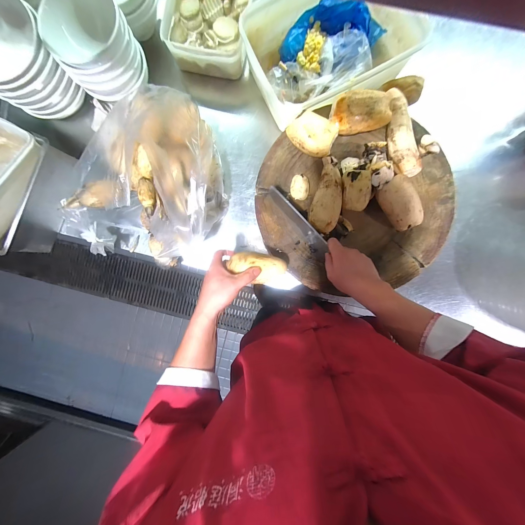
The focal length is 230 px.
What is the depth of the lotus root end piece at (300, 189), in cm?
53.8
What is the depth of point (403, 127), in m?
0.49
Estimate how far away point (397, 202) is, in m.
0.49
